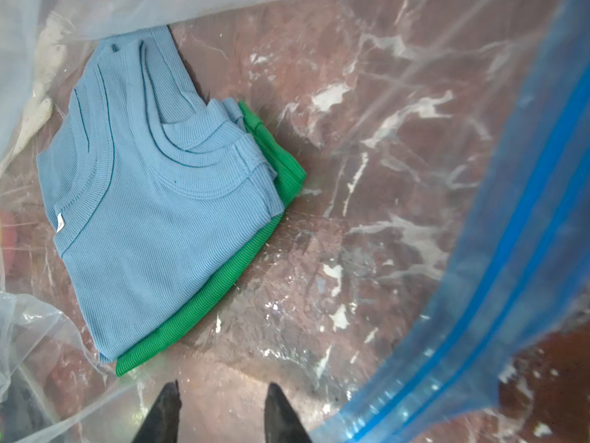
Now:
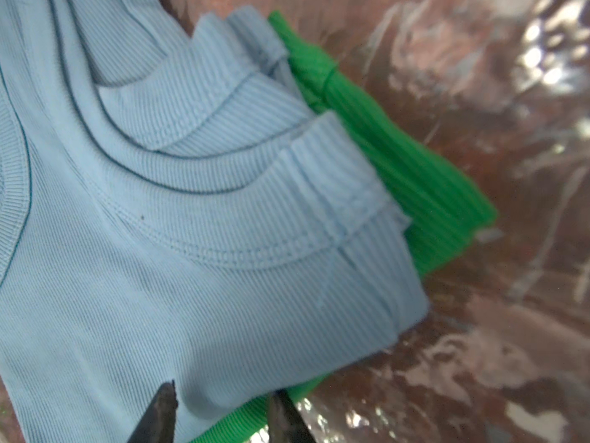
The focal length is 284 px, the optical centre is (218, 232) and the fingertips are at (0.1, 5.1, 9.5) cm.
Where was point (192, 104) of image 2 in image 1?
[204, 131]
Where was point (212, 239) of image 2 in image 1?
[206, 186]
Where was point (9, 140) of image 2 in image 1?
[105, 149]
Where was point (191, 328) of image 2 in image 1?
[191, 239]
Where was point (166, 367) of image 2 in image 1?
[175, 264]
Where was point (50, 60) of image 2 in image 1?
[141, 111]
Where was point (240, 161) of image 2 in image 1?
[219, 152]
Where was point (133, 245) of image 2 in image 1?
[166, 200]
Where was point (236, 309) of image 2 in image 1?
[211, 221]
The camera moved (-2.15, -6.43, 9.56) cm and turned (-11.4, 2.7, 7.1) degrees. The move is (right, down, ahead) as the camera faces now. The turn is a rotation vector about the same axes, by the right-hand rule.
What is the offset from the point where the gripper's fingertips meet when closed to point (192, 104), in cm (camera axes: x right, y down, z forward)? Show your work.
Match in image 1: (204, 131)
Lens distortion: small, but non-square pixels can throw off triangulation
Estimated depth ≈ 7.9 cm
Right of the camera ≈ -0.7 cm
Down from the camera ≈ -3.3 cm
From the fingertips = (right, down, depth) - fingertips = (-0.7, -3.3, 7.9) - (0.1, 5.1, 9.5) = (-0.8, -8.4, -1.6) cm
Between the fingers? no
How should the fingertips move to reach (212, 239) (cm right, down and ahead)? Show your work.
Match in image 1: (206, 186)
Lens distortion: small
Without the rotation = (206, 186) rotated by (11.4, -2.7, -7.1) degrees = (182, 128)
Shift in y = 128 - 239 = -111 px
Pixels from centre = 128 - 232 = -104 px
Depth = (focal length * move down - pixels from centre * move ahead) / shift = (284 * (-6.43) - (-104) * 9.56) / (-111) = (-1826.12 - (-994.24)) / (-111) = -831.88 / (-111) = 7.5 cm
Right of the camera = (x - centre x) * depth / focal length = (212 - 218) * 7.5 / 284 = -0.2 cm
Down from the camera = (y - centre y) * depth / focal length = (239 - 232) * 7.5 / 284 = 0.2 cm
From the fingertips = (right, down, depth) - fingertips = (-0.2, 0.2, 7.5) - (0.1, 5.1, 9.5) = (-0.3, -4.9, -2.0) cm
Between the fingers? no
